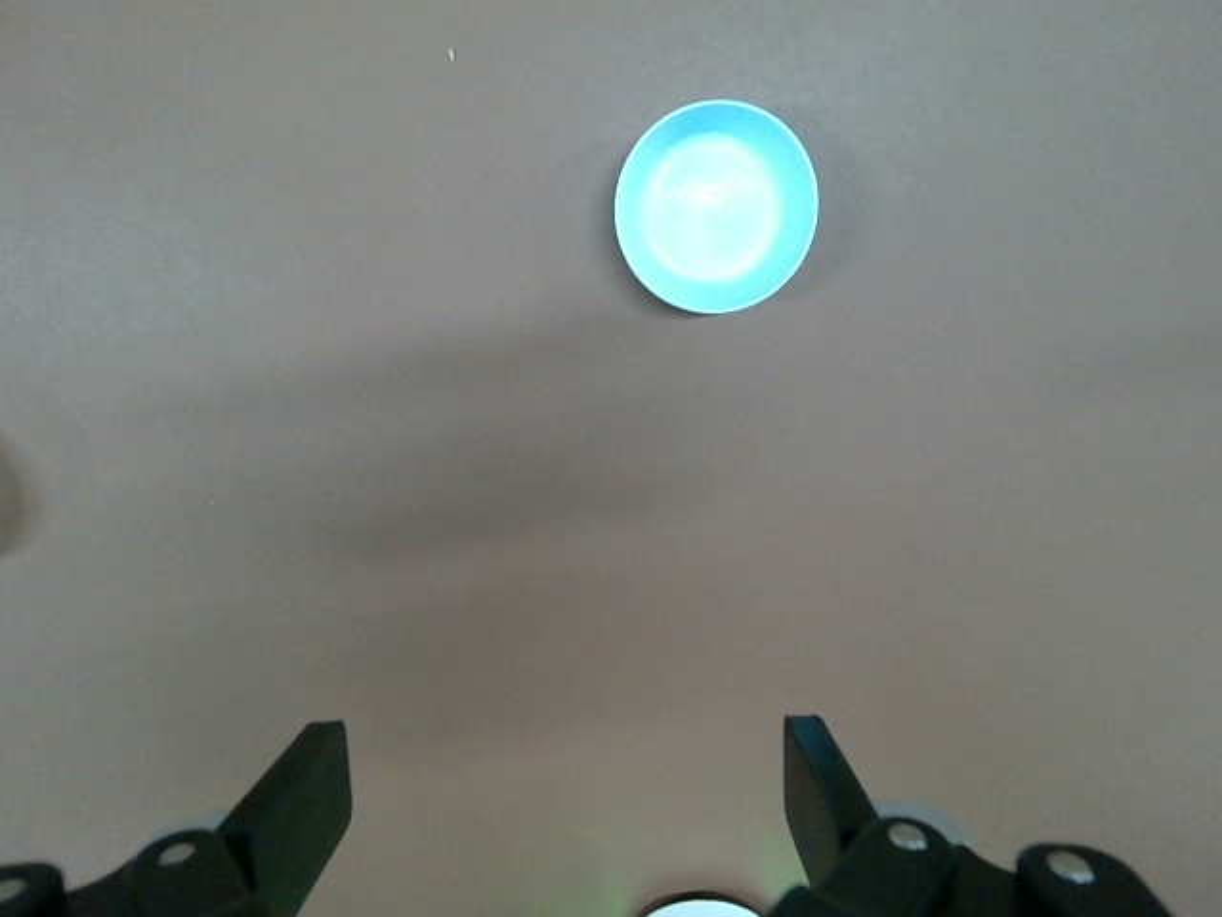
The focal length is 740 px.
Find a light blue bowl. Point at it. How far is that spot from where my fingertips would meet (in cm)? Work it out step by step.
Where the fingertips would meet: pixel (567, 730), depth ≈ 16.4 cm
Light blue bowl: pixel (718, 190), depth ≈ 46.1 cm
Ahead = object depth − fingertip depth = 46.1 − 16.4 = 29.7 cm
Right of the fingertips ≈ 7.5 cm
Down from the fingertips ≈ -23.0 cm
Total distance = √(ahead² + right² + down²) = √(29.7² + 7.5² + (-23.0)²) = 38.3 cm
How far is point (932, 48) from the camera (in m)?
0.44
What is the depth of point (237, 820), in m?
0.12
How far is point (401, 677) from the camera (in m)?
0.58
